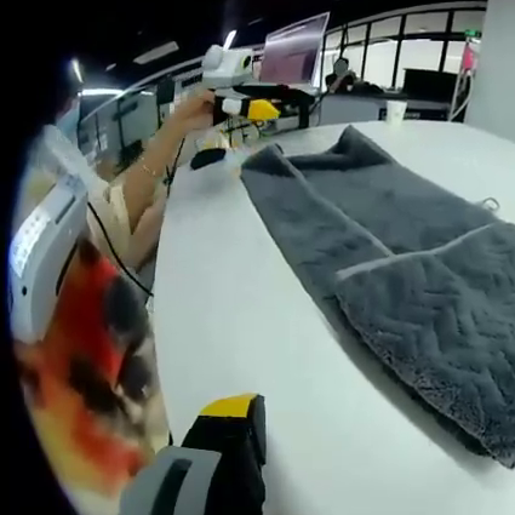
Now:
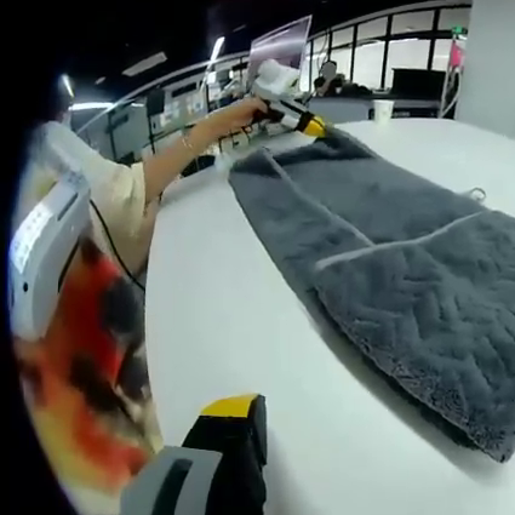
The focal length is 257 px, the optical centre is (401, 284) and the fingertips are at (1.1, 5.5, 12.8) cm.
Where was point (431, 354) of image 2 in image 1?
[451, 367]
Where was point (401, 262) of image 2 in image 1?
[420, 274]
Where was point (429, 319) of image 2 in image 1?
[448, 332]
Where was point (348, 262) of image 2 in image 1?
[369, 273]
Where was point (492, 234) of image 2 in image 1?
[506, 248]
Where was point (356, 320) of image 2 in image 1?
[379, 332]
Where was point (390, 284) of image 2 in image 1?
[410, 296]
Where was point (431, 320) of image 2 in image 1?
[450, 333]
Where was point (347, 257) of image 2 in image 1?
[367, 268]
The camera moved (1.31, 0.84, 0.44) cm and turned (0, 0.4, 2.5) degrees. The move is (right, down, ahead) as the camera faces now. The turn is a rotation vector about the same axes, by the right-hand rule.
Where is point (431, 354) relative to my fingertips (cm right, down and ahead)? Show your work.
Match in image 1: (451, 367)
Lens distortion: small
With the camera's turn undone = (451, 367) rotated by (0, -0.4, -2.5) degrees = (453, 365)
Disparity in x = 453 − 431 = 22 px
Pixels from centre = 453 − 401 = 52 px
Depth = (focal length × move right − pixels from centre × move ahead) ÷ disparity = (257 × 1.31 − 52 × 0.44) ÷ 22 = (336.67 − 22.88) ÷ 22 = 313.79 ÷ 22 = 14.3 cm
Right of the camera ≈ 1.8 cm
Down from the camera ≈ 4.0 cm
Offset = (right, down, depth) − fingertips = (1.8, 4.0, 14.3) − (1.1, 5.5, 12.8) = (0.7, -1.5, 1.5) cm
Between the fingers? no
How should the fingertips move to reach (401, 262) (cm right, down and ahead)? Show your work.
Match in image 1: (420, 274)
Lens distortion: small
With the camera's turn undone = (420, 274) rotated by (0, -0.4, -2.5) degrees = (418, 273)
Disparity in x = 418 − 401 = 17 px
Pixels from centre = 418 − 401 = 17 px
Depth = (focal length × move right − pixels from centre × move ahead) ÷ disparity = (257 × 1.31 − 17 × 0.44) ÷ 17 = (336.67 − 7.48) ÷ 17 = 329.19 ÷ 17 = 19.4 cm
Right of the camera = (x − centre x) × depth ÷ focal length = (401 − 401) × 19.4 ÷ 257 = 0.0 cm
Down from the camera = (y − centre y) × depth ÷ focal length = (262 − 284) × 19.4 ÷ 257 = -1.7 cm
Offset = (right, down, depth) − fingertips = (0.0, -1.7, 19.4) − (1.1, 5.5, 12.8) = (-1.1, -7.2, 6.6) cm
Between the fingers? no
